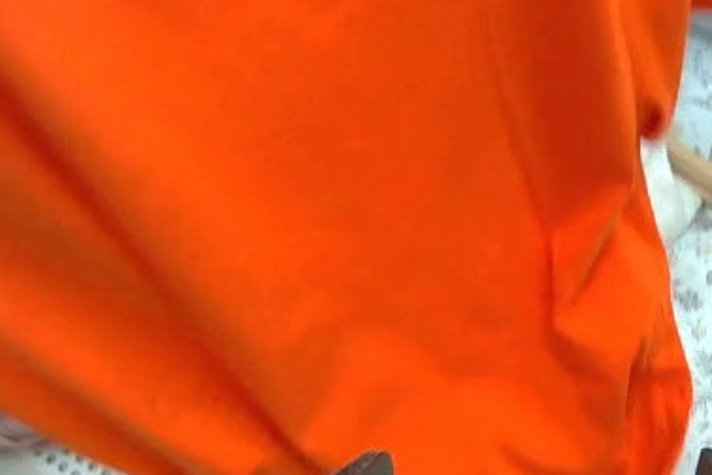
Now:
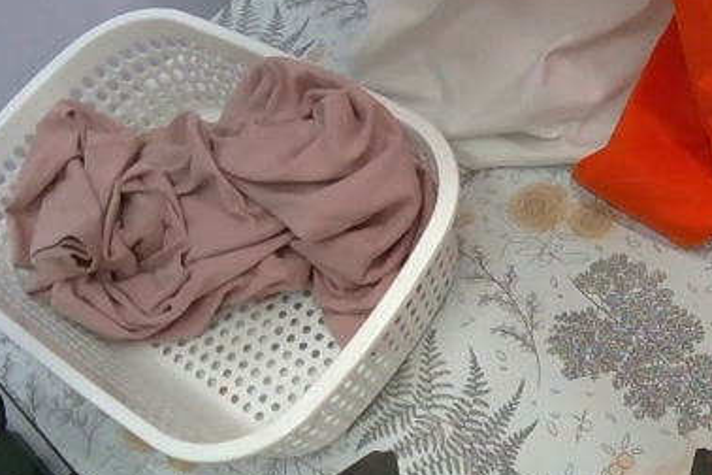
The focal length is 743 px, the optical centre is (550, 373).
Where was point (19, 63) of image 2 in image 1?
out of view
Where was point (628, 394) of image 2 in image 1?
out of view
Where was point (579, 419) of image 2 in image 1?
out of view
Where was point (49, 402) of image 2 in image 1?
out of view
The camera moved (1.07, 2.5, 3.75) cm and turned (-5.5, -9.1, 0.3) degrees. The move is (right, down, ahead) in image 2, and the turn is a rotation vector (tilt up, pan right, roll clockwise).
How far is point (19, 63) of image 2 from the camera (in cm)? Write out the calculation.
In image 1: out of view, so can't triangulate
Estimated depth: about 59.4 cm
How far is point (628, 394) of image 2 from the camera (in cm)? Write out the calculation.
In image 1: out of view, so can't triangulate
Estimated depth: about 44.3 cm
